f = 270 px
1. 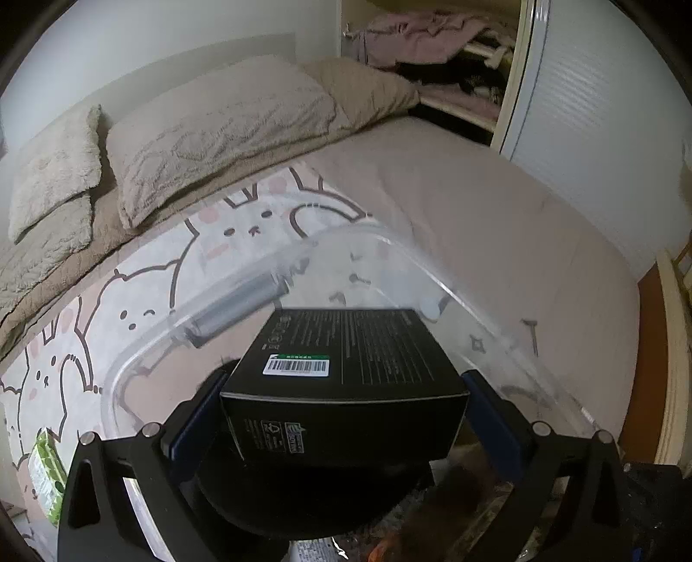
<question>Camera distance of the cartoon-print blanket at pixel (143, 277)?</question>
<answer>42.6 centimeters</answer>
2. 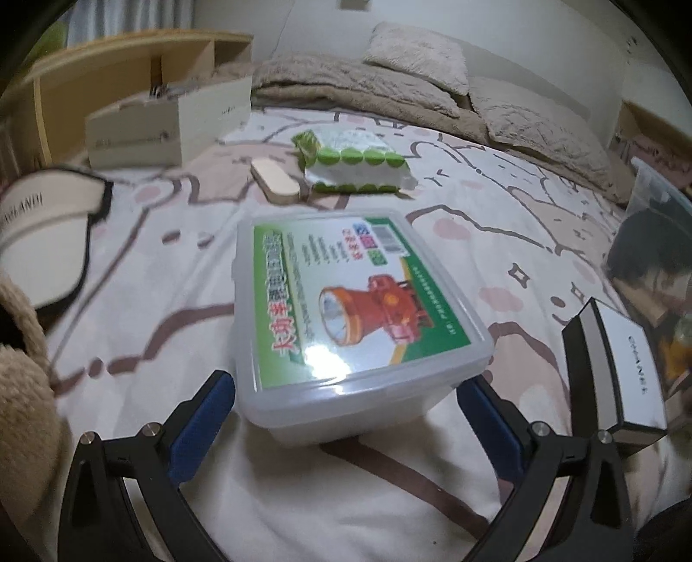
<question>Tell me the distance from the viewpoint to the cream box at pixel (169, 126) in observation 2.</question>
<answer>27.7 centimeters</answer>
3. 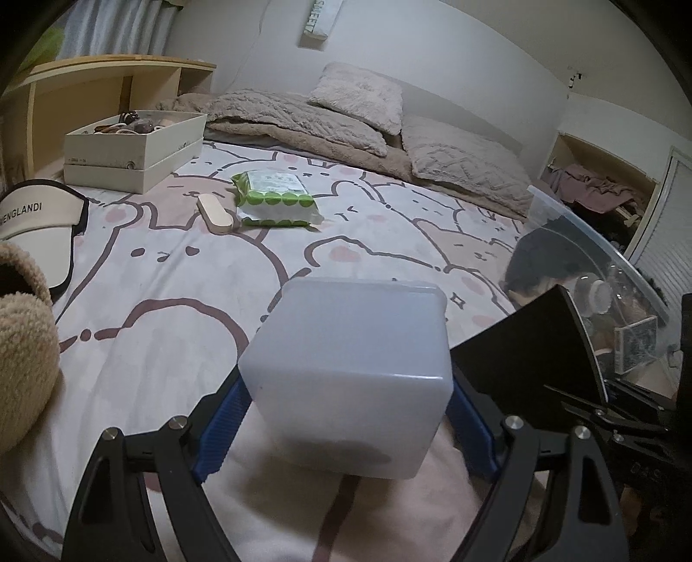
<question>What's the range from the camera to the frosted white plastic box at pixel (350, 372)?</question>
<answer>8.7 centimeters</answer>
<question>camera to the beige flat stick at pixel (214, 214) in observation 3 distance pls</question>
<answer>35.6 centimeters</answer>
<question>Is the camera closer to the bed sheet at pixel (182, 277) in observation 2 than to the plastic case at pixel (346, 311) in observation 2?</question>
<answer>No</answer>
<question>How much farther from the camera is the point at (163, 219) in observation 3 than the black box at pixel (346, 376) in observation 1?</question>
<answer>21.9 centimeters</answer>
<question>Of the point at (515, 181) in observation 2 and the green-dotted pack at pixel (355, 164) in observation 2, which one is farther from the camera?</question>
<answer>The point at (515, 181) in observation 2</answer>
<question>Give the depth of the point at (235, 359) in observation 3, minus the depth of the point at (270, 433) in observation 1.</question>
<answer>10.4 centimeters</answer>
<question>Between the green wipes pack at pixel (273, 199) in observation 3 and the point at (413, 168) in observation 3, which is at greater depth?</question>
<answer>The point at (413, 168) in observation 3</answer>
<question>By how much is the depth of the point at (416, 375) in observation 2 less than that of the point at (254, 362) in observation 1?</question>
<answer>3.7 centimeters</answer>
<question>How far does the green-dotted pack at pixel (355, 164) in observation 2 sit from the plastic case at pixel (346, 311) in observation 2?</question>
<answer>23.6 centimeters</answer>
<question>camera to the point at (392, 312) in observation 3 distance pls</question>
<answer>11.5 centimeters</answer>
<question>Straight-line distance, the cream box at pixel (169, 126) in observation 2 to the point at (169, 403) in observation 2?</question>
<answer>39.7 centimeters</answer>
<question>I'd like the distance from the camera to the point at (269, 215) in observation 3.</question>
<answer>37.5 centimeters</answer>
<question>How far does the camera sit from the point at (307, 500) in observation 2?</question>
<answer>9.3 centimeters</answer>
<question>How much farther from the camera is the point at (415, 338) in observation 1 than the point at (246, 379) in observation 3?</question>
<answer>4.1 centimeters</answer>
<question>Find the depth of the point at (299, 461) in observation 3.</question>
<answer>12.8 centimeters</answer>
